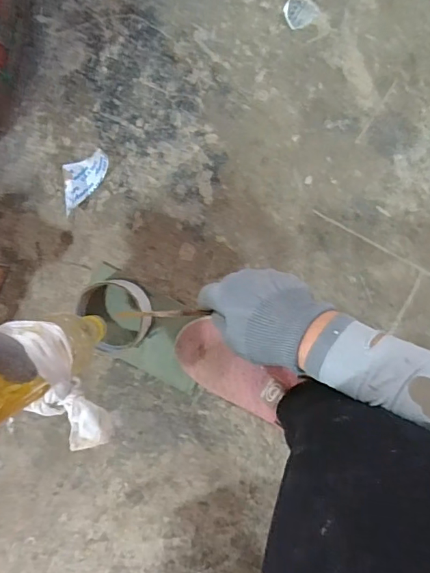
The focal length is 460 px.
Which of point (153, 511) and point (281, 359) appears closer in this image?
point (281, 359)

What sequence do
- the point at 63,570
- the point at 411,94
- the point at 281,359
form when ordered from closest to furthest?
the point at 281,359
the point at 411,94
the point at 63,570

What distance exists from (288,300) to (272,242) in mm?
197

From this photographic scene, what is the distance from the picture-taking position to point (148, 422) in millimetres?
559

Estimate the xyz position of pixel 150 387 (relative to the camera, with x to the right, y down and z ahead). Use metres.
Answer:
(-0.078, 0.122, 0.555)

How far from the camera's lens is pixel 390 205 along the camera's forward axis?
528 mm

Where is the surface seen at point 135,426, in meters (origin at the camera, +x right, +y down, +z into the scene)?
(-0.097, 0.170, 0.559)

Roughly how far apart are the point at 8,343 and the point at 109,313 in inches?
9.00

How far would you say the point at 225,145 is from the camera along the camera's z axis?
536 millimetres

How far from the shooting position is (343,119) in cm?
52.6

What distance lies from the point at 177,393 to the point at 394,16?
51.3 centimetres

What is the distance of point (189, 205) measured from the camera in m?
0.543

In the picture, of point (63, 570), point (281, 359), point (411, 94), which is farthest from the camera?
point (63, 570)

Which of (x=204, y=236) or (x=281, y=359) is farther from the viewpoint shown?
(x=204, y=236)

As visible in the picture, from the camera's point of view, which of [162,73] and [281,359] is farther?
[162,73]

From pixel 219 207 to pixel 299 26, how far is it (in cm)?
23.2

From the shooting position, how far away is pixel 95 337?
0.474 metres

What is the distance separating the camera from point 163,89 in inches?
21.21

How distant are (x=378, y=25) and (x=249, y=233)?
0.284 meters

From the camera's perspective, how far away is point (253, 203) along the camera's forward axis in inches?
21.11

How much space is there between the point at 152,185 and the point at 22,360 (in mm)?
287

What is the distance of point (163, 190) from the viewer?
544 mm

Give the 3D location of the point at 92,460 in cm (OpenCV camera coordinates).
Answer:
(-15.0, 21.4, 56.7)
